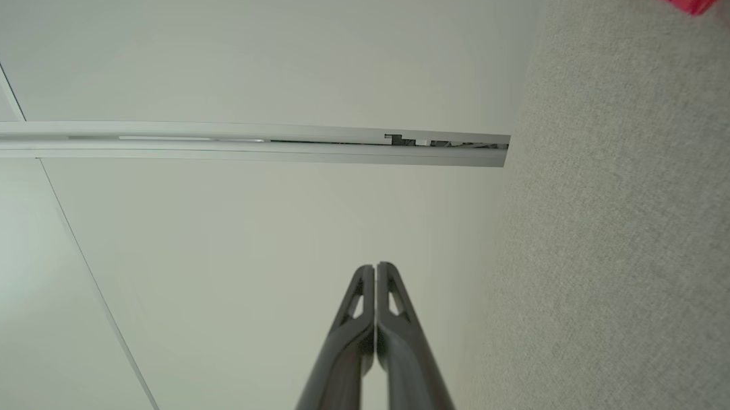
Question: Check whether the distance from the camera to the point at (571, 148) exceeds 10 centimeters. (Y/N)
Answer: Y.

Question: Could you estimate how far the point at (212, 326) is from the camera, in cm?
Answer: 85.1 centimeters.

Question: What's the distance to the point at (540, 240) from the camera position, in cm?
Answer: 27.6 centimeters.

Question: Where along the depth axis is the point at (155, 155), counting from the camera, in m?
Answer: 0.637 meters.

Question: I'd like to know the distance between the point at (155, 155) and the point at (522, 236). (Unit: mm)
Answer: 645 millimeters.

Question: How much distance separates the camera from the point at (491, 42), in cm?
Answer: 56.5 centimeters.

